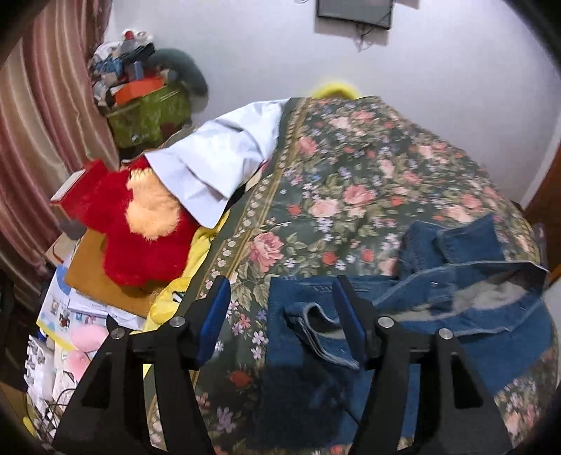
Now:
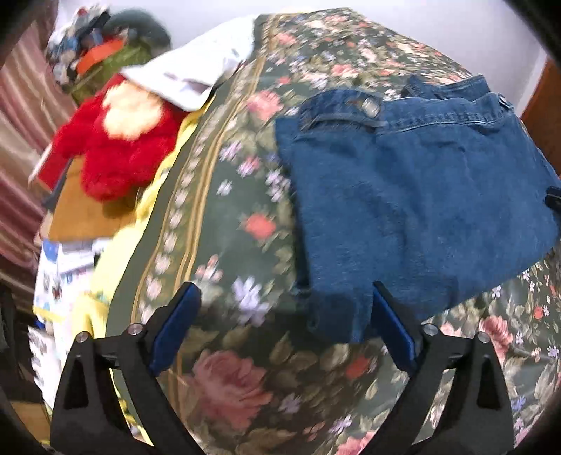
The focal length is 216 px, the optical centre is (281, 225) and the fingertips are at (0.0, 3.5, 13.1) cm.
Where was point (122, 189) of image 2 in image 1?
[138, 283]
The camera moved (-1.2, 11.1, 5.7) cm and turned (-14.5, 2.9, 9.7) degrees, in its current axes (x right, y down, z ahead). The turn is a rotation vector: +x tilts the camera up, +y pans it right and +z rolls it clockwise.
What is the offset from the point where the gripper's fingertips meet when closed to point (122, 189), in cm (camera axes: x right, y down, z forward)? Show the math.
Match in image 1: (138, 283)
Lens distortion: too large to triangulate
Estimated depth ≈ 24.0 cm
Right of the camera ≈ -22.4 cm
Down from the camera ≈ -5.0 cm
Offset = (right, down, depth) − fingertips = (-22.4, -5.0, 24.0) − (0.0, 3.5, 13.1) = (-22.4, -8.5, 10.9) cm
Is that point where the fingertips would close? no
